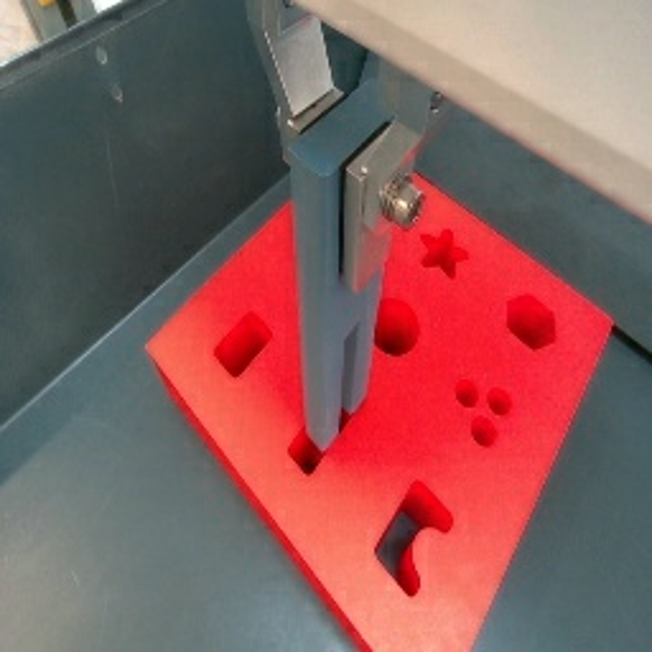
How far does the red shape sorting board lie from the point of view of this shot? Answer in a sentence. The distance between the lens and the red shape sorting board is 258 millimeters.
